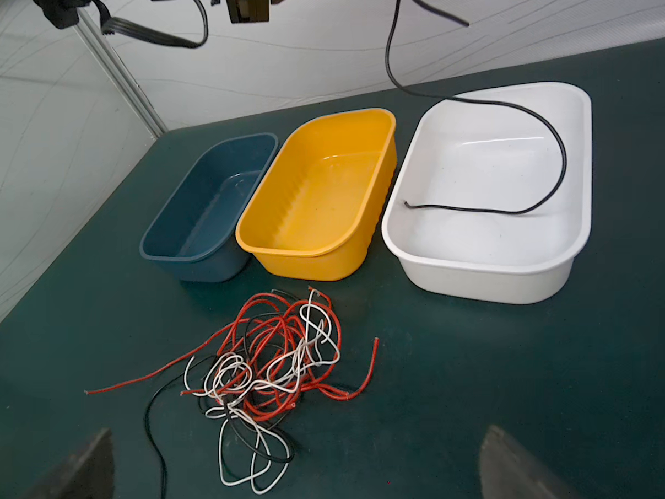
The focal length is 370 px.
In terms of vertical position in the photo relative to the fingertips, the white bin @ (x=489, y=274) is further up.
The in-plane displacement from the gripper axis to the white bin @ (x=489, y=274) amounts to 15.8 centimetres right and 7.2 centimetres down.
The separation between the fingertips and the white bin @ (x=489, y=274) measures 25.9 centimetres.
